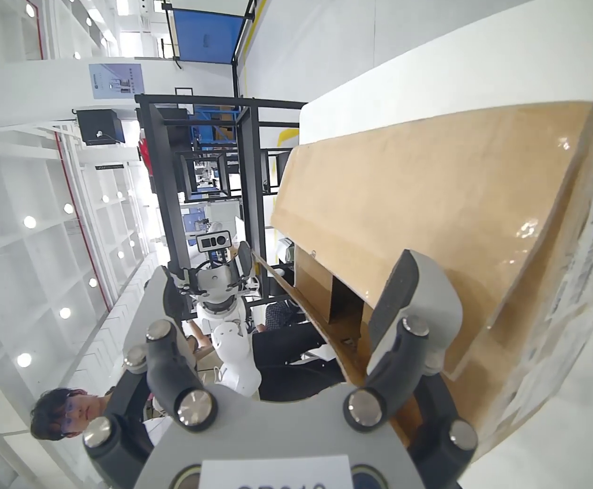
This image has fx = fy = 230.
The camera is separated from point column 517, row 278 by 0.094m.
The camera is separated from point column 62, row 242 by 3.706m.
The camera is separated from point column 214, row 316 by 0.451m.
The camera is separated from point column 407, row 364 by 0.068m.
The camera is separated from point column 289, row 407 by 0.059m.
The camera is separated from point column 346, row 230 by 0.198m.
